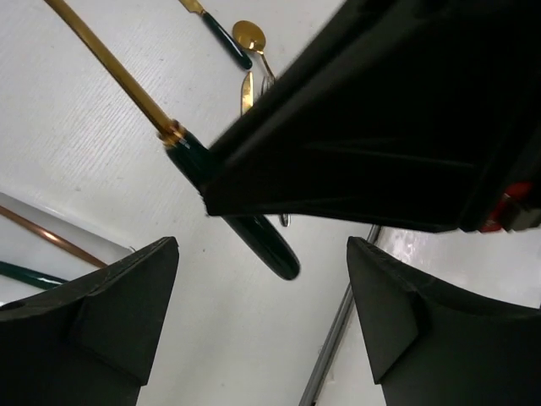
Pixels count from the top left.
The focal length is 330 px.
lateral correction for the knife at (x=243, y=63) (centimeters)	left 3
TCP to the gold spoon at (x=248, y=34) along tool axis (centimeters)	36
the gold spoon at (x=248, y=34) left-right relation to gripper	left
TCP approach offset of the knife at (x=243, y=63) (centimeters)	32
